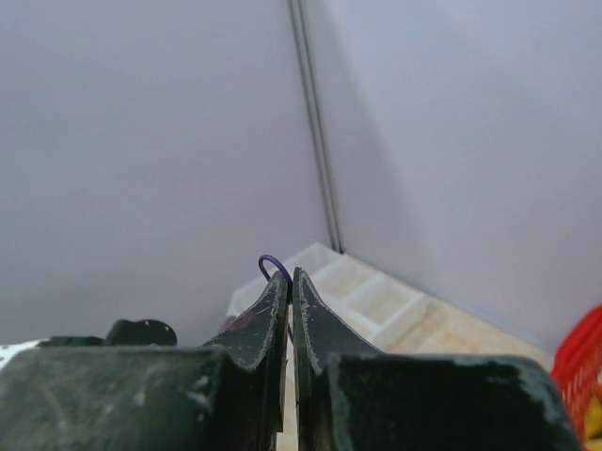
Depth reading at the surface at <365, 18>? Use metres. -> 0.727 m
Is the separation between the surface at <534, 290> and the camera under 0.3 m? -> nope
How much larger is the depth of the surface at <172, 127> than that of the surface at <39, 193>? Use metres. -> 0.107 m
